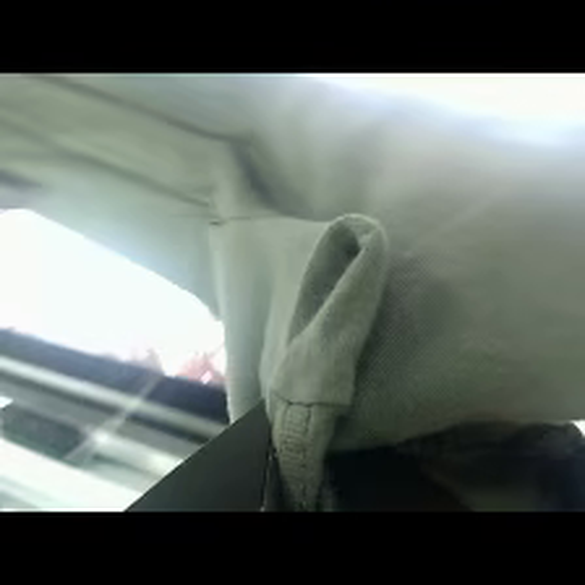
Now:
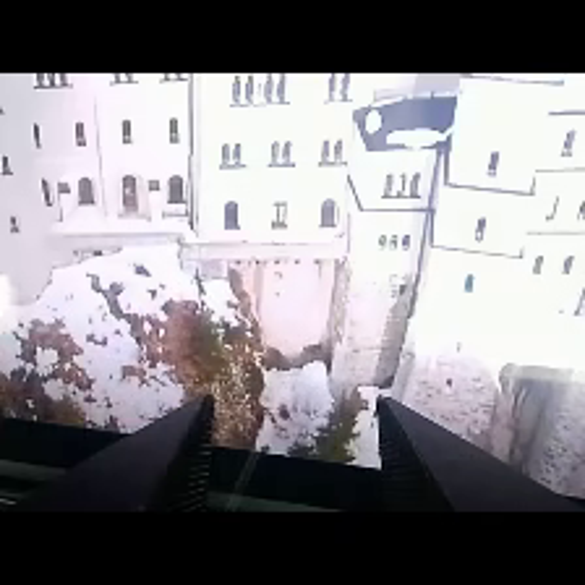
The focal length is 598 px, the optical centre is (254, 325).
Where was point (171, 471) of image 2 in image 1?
on the gripper
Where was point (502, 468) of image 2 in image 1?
on the gripper
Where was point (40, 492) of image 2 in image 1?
on the gripper
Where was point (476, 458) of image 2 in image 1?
on the gripper
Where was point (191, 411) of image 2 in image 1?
on the gripper
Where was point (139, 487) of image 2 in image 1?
on the gripper
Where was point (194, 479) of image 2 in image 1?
on the gripper
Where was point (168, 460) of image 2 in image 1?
on the gripper
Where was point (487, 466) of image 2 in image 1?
on the gripper
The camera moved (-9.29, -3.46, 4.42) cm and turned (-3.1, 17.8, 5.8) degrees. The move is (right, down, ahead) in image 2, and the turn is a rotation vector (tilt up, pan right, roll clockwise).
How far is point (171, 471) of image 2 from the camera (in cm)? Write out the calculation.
In image 1: it moves with the camera, so can't triangulate
Estimated depth ~ 12.9 cm
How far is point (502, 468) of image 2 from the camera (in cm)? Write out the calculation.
In image 1: it moves with the camera, so can't triangulate
Estimated depth ~ 11.9 cm
